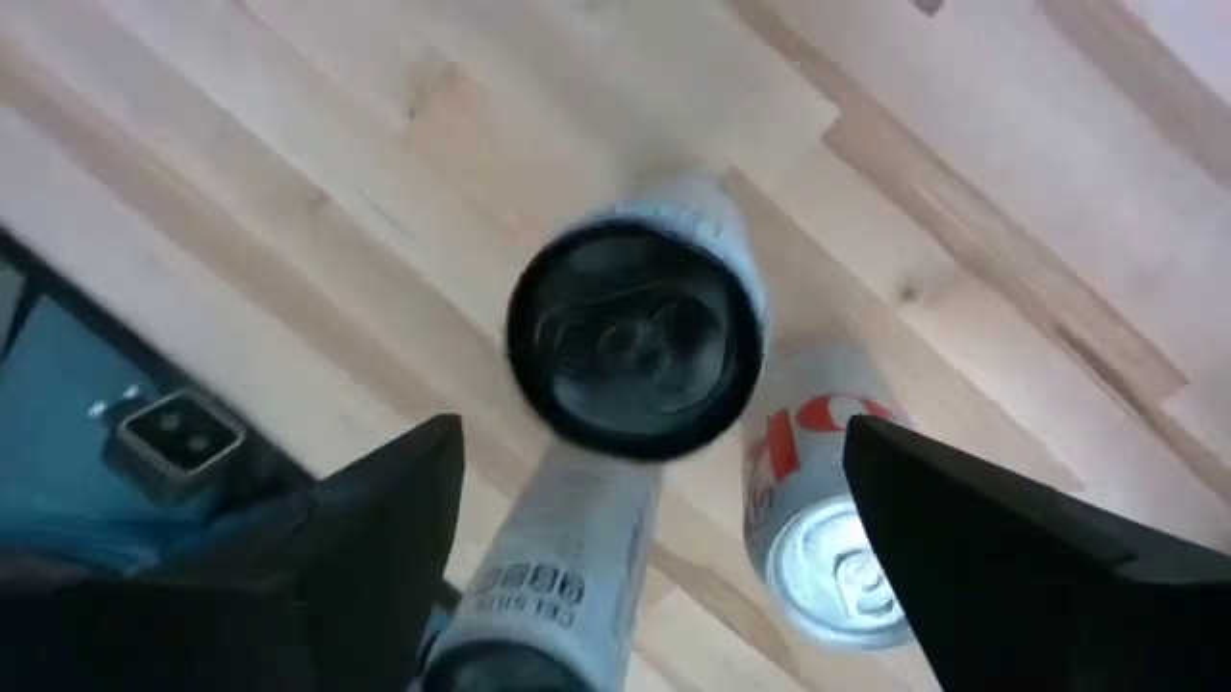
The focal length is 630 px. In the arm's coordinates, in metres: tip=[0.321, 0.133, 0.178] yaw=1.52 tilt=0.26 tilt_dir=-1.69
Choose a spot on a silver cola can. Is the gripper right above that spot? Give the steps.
Silver cola can: at (535, 635)
Going straight down, the gripper lands at: (691, 390)
Offset right in the picture ~ -0.039 m
Offset up in the picture ~ -0.077 m
Picture right, in the arm's axes = (cos(yaw), sin(yaw)) = (cos(1.52), sin(1.52)) = (0.051, 0.999)
Picture up, in the arm's axes = (-sin(yaw), cos(yaw)) = (-0.999, 0.051)
Move = offset right * picture right + offset up * picture up = -0.039 * (0.051, 0.999) + (-0.077) * (-0.999, 0.051) = (0.075, -0.043) m
Goal = tip + move = (0.321, 0.133) + (0.075, -0.043) = (0.396, 0.090) m
Distance to move = sqrt(0.075**2 + (-0.043)**2) = 0.086 m
Lined up (within 0.02 m)? 0.086 >= 0.02, so no
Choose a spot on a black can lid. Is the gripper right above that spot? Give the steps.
Black can lid: at (635, 337)
Going straight down, the gripper lands at: (691, 390)
Offset right in the picture ~ -0.013 m
Offset up in the picture ~ 0.011 m
Picture right, in the arm's axes = (cos(yaw), sin(yaw)) = (cos(1.52), sin(1.52)) = (0.051, 0.999)
Picture up, in the arm's axes = (-sin(yaw), cos(yaw)) = (-0.999, 0.051)
Move = offset right * picture right + offset up * picture up = -0.013 * (0.051, 0.999) + 0.011 * (-0.999, 0.051) = (-0.012, -0.012) m
Goal = tip + move = (0.321, 0.133) + (-0.012, -0.012) = (0.309, 0.121) m
Distance to move = sqrt((-0.012)**2 + (-0.012)**2) = 0.017 m
Lined up (within 0.02 m)? 0.017 < 0.02, so yes
